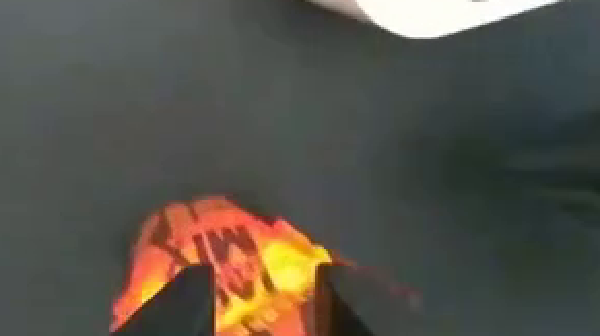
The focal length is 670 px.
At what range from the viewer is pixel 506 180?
314 mm

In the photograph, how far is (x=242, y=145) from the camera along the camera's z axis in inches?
10.73

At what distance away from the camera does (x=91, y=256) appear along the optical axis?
0.263m

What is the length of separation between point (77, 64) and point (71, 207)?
0.056 m

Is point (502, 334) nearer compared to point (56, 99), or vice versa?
point (56, 99)

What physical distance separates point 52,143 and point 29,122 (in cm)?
1.2

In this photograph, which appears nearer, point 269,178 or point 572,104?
point 269,178

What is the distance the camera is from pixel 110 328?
0.891ft

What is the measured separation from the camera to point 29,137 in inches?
9.66

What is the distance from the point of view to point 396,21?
7.65 inches

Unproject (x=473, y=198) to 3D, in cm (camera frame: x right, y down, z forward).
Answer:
(7.5, 1.4, 31.1)

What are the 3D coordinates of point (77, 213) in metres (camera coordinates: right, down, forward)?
(-0.089, 0.018, 0.257)

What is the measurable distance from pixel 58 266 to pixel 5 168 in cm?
4.6

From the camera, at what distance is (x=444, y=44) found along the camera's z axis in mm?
289

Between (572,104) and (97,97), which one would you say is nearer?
(97,97)

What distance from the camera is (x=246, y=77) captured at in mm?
267

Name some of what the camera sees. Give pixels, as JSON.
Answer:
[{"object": "packet", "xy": [223, 299]}]

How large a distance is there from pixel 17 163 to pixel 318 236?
12.9 cm
